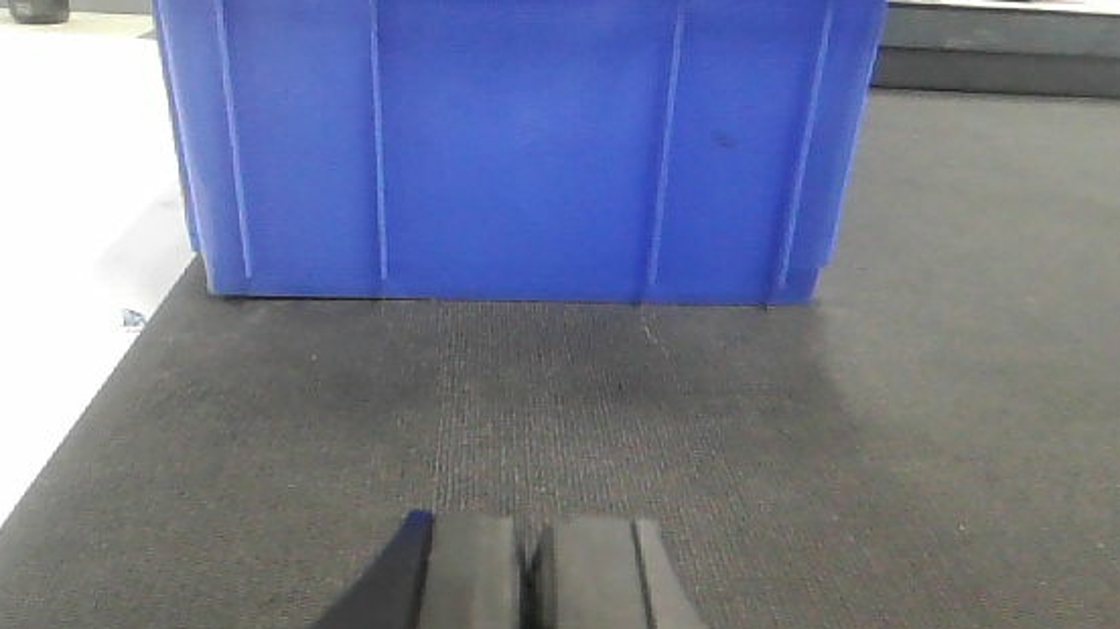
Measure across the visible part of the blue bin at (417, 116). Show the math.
Real size ≈ 31.7 cm
Opposite edges: (171, 116), (861, 116)
Size in pixels = 861 − 171 = 690 px
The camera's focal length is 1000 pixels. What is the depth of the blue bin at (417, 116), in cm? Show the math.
Distance = focal length × real size / size in pixels = 1000 × 31.7 / 690 = 45.9 cm
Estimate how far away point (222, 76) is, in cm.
43.8
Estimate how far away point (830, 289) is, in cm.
53.0
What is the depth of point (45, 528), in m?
0.32
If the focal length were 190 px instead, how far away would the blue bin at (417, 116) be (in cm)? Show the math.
Distance = focal length × real size / size in pixels = 190 × 31.7 / 690 = 8.7 cm
